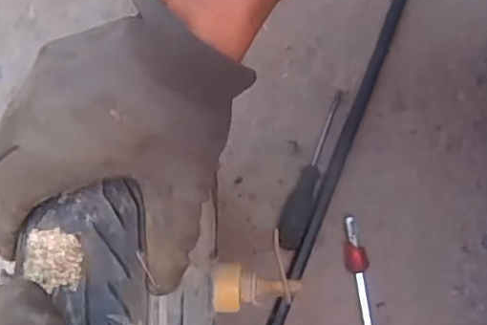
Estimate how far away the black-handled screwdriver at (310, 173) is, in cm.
62.7
